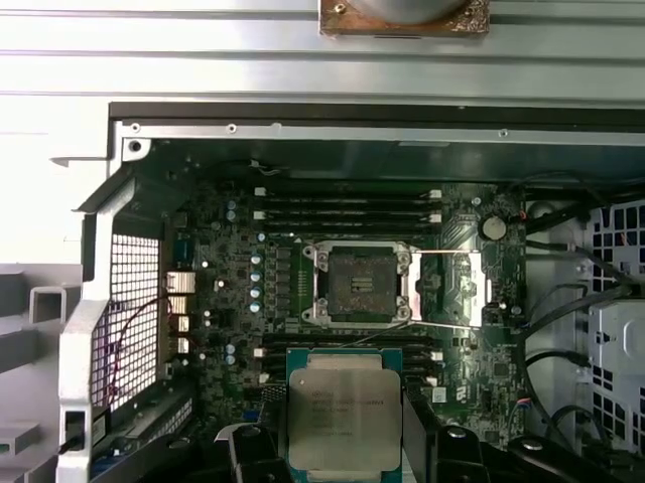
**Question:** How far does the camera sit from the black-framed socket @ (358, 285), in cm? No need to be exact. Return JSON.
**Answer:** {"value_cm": 35}

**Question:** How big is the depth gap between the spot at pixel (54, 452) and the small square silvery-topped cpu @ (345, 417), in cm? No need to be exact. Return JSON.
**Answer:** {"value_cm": 21}

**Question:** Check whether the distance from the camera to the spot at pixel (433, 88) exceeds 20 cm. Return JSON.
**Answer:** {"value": true}

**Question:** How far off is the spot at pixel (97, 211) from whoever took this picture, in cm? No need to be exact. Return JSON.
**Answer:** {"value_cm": 22}

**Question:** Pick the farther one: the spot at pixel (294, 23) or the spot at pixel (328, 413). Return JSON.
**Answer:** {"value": "spot at pixel (294, 23)"}

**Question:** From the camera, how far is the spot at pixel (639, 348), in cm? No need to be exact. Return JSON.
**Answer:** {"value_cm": 26}

